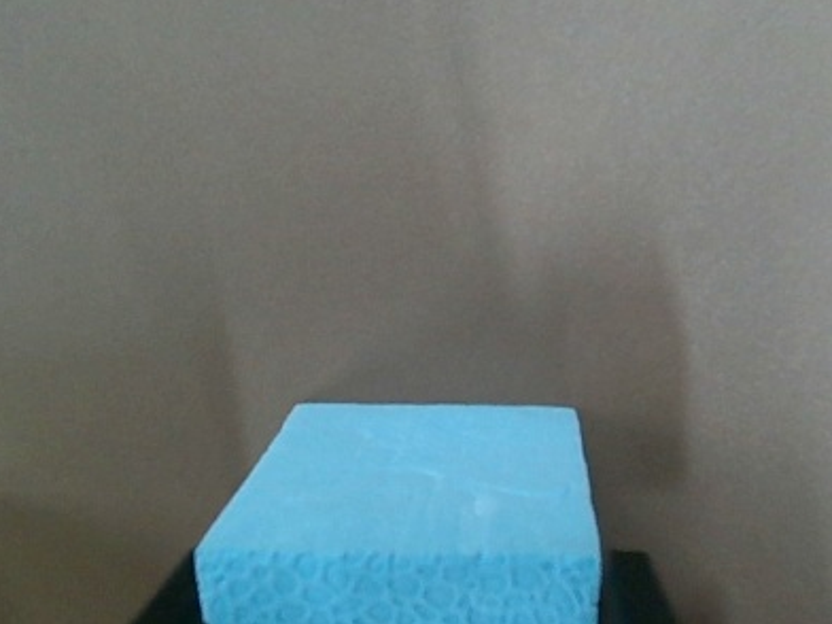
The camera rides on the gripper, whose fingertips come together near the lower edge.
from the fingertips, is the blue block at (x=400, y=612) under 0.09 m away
Yes.
